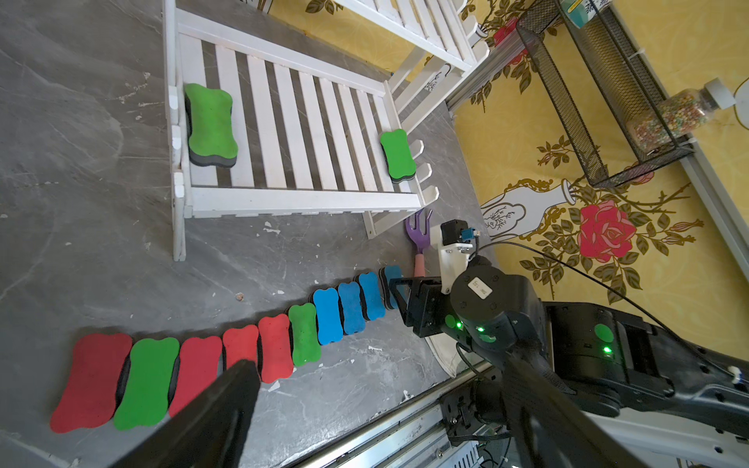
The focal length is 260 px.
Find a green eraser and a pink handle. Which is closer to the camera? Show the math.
Green eraser: at (212, 143), depth ≈ 22.9 cm
Pink handle: at (419, 262), depth ≈ 52.6 cm
Depths: 22.9 < 52.6
Answer: green eraser
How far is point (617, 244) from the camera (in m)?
0.579
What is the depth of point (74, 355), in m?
0.238
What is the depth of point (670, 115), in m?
0.435
